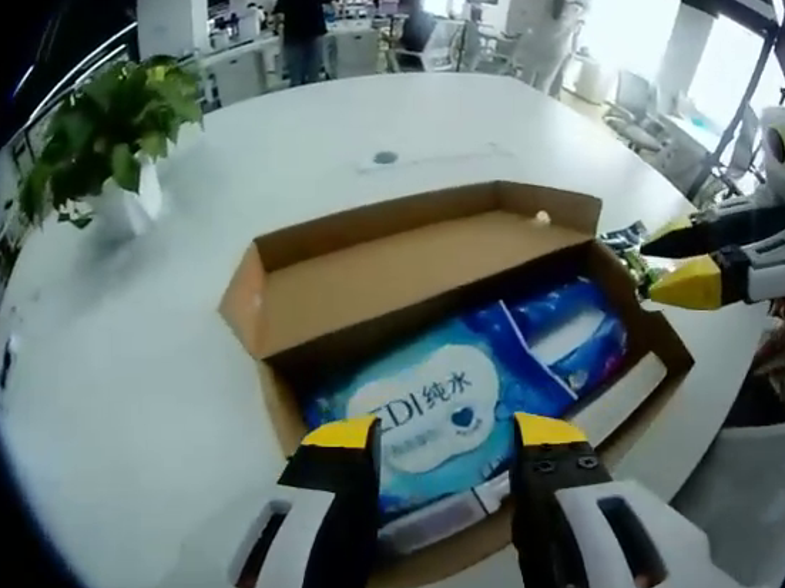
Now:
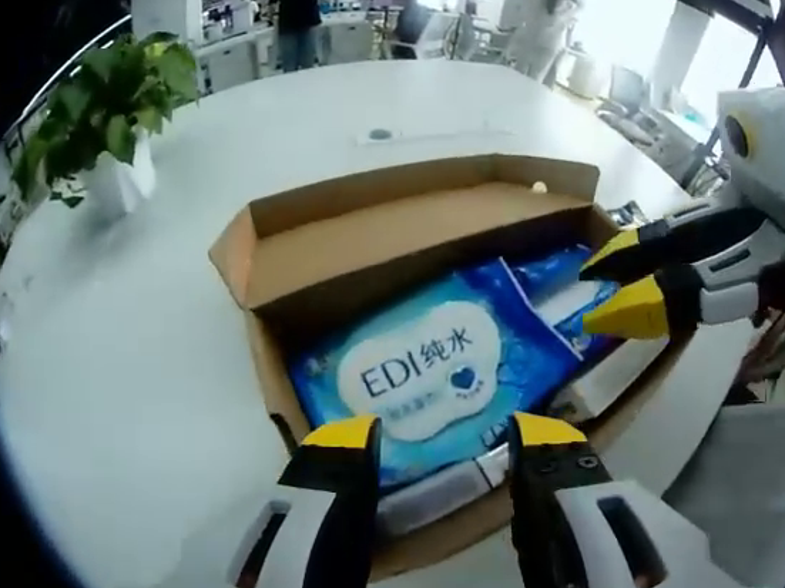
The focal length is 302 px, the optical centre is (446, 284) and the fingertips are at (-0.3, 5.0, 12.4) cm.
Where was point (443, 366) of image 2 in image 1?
[444, 407]
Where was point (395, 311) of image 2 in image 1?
[399, 354]
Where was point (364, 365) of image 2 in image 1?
[370, 405]
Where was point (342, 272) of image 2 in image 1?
[349, 323]
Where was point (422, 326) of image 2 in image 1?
[424, 369]
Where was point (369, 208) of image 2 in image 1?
[374, 241]
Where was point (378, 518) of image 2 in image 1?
[382, 538]
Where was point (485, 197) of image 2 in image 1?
[487, 228]
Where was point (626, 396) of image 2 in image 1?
[622, 429]
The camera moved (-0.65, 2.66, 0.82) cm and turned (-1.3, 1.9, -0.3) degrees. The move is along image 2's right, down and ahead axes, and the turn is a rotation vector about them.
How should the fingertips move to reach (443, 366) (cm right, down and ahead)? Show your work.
In image 1: (444, 407)
Lens distortion: too large to triangulate
Depth by eye ≈ 18.7 cm
Right of the camera = (x - centre x) · depth / focal length = (443 - 446) · 18.7 / 302 = -0.2 cm
Down from the camera = (y - centre y) · depth / focal length = (366 - 284) · 18.7 / 302 = 5.1 cm
Offset = (right, down, depth) - fingertips = (-0.2, 5.1, 18.7) - (-0.3, 5.0, 12.4) = (0.1, 0.1, 6.3) cm
Is that point where the fingertips would close? no
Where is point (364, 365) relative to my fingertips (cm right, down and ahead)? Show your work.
In image 1: (370, 405)
Lens distortion: too large to triangulate
Depth by eye ≈ 18.3 cm
Right of the camera ≈ -5.3 cm
Down from the camera ≈ 5.1 cm
Offset = (right, down, depth) - fingertips = (-5.3, 5.1, 18.3) - (-0.3, 5.0, 12.4) = (-5.0, 0.1, 5.9) cm
Is that point where the fingertips would close? no
